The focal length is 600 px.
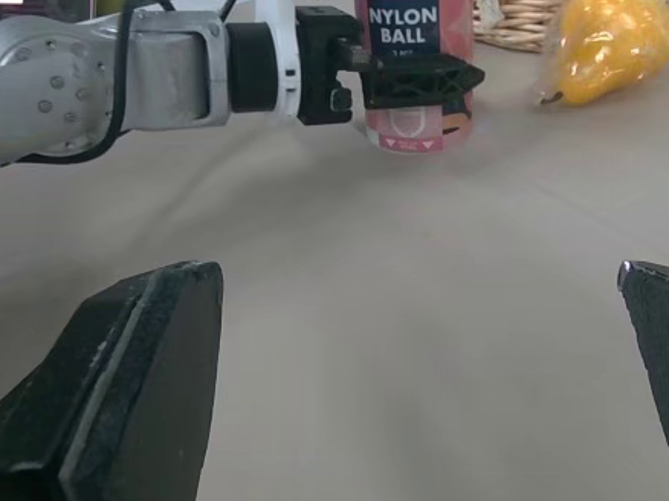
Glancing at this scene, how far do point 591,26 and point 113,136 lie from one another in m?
0.279

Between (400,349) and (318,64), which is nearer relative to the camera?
(400,349)

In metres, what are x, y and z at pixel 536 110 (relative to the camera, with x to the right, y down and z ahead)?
(0.128, -0.088, 0.369)

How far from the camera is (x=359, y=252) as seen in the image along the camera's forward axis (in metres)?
0.279

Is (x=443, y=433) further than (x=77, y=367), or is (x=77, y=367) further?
(x=443, y=433)

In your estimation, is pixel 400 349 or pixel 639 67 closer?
pixel 400 349

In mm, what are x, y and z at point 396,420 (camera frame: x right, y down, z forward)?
(21, 56, 200)

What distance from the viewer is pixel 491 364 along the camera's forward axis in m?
0.212

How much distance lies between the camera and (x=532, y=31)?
0.437 metres

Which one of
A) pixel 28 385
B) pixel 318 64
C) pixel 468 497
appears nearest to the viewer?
pixel 28 385

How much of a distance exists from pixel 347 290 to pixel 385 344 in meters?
0.037

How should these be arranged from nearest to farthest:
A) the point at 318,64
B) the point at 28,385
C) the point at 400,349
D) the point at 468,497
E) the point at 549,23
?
the point at 28,385, the point at 468,497, the point at 400,349, the point at 318,64, the point at 549,23

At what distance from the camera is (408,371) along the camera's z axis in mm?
217

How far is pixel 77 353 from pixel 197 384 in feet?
0.069

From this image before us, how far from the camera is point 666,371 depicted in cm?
8.7

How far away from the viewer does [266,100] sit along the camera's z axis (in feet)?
1.030

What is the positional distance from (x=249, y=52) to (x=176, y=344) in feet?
0.828

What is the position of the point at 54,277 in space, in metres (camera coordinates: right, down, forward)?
(-0.138, 0.013, 0.303)

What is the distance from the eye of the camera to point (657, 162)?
30.3 cm

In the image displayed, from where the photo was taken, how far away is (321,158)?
35.7cm

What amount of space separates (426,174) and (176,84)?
138 millimetres

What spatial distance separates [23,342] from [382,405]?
162 millimetres

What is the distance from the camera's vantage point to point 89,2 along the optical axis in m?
0.907
